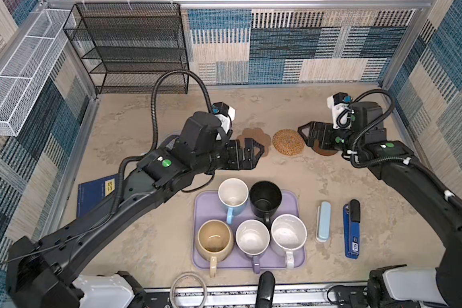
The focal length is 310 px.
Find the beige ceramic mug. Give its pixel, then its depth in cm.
(215, 238), 85.0 cm
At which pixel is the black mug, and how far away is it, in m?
(265, 196), 0.872 m
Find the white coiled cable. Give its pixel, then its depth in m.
(183, 273), 0.788 m
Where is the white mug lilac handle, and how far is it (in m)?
(252, 236), 0.836 m
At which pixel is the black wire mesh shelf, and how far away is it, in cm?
(125, 48), 112.1 cm
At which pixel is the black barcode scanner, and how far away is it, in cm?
(265, 287), 72.9 cm
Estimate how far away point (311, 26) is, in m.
1.069
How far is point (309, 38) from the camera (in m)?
1.103
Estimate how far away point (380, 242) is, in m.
0.848
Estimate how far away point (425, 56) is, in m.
1.014
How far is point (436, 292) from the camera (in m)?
0.507
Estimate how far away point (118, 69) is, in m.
1.186
